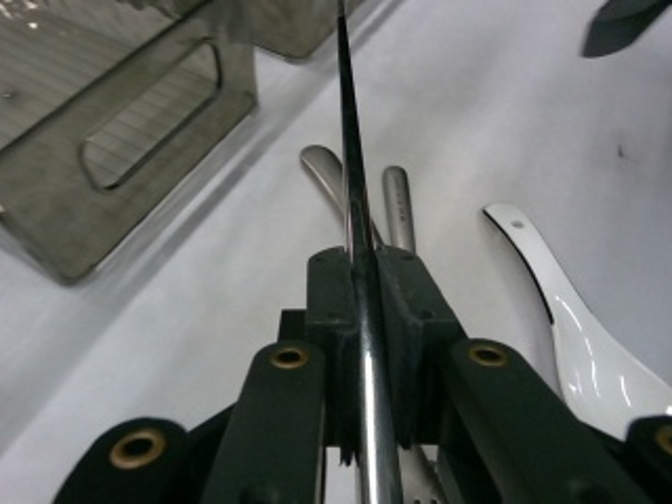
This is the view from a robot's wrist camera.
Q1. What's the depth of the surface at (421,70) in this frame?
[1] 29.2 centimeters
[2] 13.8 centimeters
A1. 1

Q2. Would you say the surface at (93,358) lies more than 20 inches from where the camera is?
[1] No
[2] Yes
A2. 1

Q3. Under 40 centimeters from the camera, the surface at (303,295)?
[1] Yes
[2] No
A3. 1

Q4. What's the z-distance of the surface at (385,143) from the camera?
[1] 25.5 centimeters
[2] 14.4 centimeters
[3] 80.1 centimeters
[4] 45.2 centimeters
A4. 1

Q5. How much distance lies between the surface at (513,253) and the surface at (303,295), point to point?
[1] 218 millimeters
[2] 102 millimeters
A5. 2

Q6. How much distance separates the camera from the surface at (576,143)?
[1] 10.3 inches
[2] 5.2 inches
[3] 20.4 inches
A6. 1

